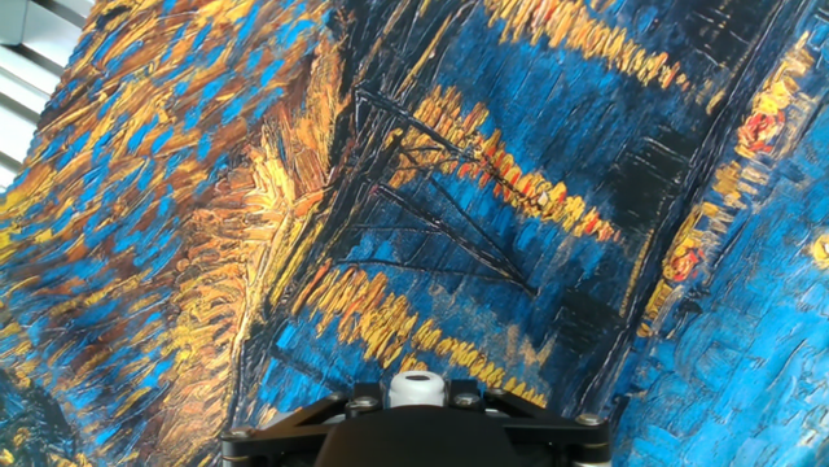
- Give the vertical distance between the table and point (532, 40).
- 0mm
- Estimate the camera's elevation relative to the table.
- 387mm
